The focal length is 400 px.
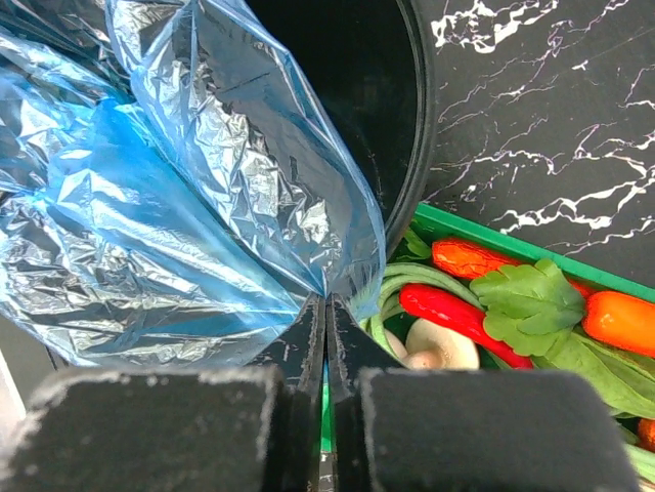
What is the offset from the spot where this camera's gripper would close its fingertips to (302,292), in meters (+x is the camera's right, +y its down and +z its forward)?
(-0.010, -0.002, 0.012)

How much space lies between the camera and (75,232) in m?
0.18

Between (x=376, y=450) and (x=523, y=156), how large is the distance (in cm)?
44.4

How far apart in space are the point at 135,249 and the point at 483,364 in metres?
0.32

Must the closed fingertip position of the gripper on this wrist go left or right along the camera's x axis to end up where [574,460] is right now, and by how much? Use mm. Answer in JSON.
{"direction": "right", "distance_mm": 20}

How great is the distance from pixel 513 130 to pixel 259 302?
0.36 meters

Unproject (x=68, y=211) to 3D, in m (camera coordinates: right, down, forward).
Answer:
(-0.118, -0.017, 0.178)

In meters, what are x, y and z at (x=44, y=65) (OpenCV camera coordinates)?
(-0.140, -0.090, 0.194)

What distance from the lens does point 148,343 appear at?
0.589 feet

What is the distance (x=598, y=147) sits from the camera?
1.326 ft

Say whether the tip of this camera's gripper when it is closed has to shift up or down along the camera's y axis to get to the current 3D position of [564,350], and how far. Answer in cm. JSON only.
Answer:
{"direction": "down", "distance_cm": 6.7}

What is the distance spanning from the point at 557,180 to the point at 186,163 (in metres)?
0.38

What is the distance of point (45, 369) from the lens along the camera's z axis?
1.581ft

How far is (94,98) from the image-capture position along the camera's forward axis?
0.20m

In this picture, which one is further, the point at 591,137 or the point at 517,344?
the point at 591,137

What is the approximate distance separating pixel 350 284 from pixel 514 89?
368 mm

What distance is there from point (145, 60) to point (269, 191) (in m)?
0.07

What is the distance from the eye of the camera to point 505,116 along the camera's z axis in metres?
0.42

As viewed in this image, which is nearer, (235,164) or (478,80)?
(235,164)

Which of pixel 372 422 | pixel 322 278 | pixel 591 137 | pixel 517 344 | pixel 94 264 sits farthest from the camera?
pixel 591 137

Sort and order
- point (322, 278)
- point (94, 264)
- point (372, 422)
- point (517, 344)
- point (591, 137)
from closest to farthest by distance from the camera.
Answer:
1. point (372, 422)
2. point (322, 278)
3. point (94, 264)
4. point (517, 344)
5. point (591, 137)

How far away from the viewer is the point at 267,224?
16.2cm

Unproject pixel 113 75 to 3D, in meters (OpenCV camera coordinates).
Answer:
(-0.109, -0.088, 0.199)

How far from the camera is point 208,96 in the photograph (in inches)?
6.30

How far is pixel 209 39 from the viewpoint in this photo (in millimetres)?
157

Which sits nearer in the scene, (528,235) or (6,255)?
(6,255)

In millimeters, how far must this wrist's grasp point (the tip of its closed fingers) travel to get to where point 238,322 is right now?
47
